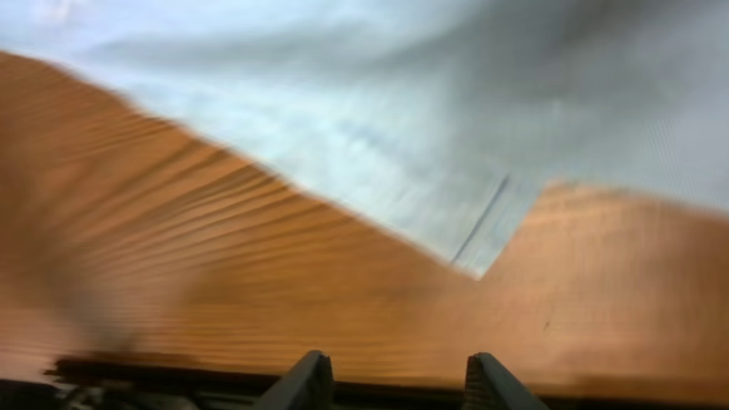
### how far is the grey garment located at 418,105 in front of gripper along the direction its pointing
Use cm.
8.7 cm

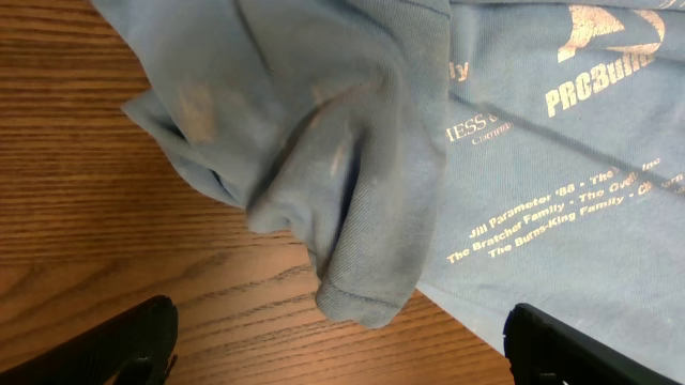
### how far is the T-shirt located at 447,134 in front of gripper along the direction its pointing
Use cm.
7.6 cm

